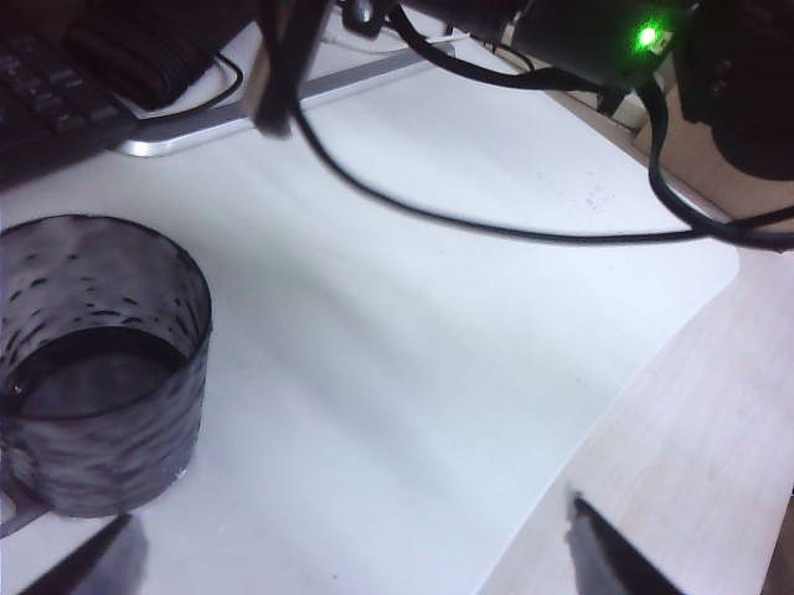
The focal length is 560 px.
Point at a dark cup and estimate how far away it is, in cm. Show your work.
Location: (106, 309)
Endpoints: (105, 217), (105, 515)
Size in the image = 515 - 217 = 298 px
Actual size ~ 11.8 cm
Depth = focal length * actual size / size in the image = 560 * 11.8 / 298 = 22.2 cm
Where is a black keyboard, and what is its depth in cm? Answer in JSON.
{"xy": [58, 118], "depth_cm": 30.8}
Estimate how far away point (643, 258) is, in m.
0.438
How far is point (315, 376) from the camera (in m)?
0.296
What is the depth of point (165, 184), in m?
0.340
